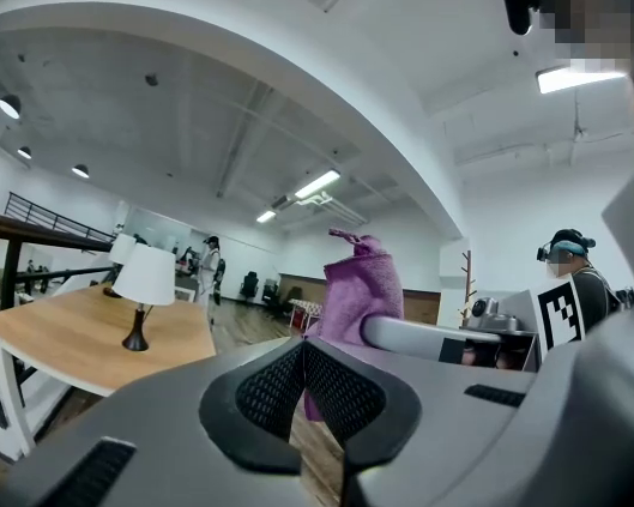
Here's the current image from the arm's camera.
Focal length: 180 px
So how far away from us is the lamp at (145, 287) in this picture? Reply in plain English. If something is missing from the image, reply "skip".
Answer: The lamp at (145, 287) appears at a camera distance of 42 cm.
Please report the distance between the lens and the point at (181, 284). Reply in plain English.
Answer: Measured from the camera, the point at (181, 284) is 214 cm away.
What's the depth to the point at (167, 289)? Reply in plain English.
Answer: Relative to the camera, the point at (167, 289) sits at a depth of 50 cm.
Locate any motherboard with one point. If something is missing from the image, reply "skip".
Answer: skip
